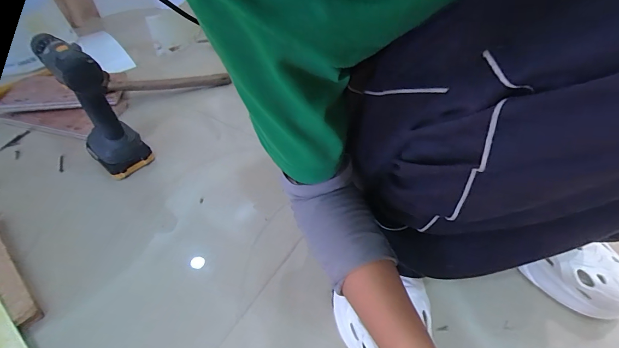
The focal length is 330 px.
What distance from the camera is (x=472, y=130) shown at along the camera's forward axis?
0.186 metres

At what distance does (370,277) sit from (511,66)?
195 millimetres

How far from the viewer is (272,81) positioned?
0.225 meters

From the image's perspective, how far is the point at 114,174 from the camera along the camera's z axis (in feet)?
1.917

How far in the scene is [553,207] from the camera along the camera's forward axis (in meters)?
0.194

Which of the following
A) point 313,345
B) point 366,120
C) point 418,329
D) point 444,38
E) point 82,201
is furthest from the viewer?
point 82,201

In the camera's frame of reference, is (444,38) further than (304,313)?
No

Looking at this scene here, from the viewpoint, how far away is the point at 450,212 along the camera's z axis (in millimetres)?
252

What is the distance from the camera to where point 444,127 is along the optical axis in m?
0.205

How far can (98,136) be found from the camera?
0.554 m

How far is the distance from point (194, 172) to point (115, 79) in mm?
318

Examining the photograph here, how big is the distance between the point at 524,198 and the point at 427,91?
3.39 inches

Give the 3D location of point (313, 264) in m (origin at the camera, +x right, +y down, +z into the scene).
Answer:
(0.005, 0.130, 0.478)

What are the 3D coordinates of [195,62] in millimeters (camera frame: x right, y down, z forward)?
(-319, -311, 928)

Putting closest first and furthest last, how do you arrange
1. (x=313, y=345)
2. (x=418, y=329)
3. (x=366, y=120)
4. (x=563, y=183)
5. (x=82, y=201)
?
(x=563, y=183) → (x=418, y=329) → (x=366, y=120) → (x=313, y=345) → (x=82, y=201)

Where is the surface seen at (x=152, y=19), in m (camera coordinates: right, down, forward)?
(-0.401, -0.395, 0.850)

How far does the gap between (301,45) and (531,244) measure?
0.221 metres

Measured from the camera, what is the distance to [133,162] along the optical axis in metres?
0.602

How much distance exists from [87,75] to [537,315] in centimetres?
71.3

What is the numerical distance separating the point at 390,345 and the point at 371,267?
61 mm

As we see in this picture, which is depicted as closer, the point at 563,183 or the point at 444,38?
the point at 563,183

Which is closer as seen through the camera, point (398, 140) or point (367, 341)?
point (398, 140)

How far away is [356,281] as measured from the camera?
0.292m
